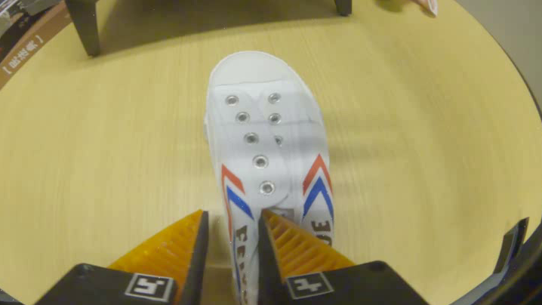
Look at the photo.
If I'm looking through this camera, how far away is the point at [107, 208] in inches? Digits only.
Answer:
6.4
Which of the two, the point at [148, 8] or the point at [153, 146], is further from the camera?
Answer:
point at [148, 8]
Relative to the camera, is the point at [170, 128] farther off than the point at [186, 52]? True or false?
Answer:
False
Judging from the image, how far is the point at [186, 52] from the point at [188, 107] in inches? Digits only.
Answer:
3.5
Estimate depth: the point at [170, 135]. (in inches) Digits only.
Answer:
7.7
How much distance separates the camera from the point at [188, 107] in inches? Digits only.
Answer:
8.2
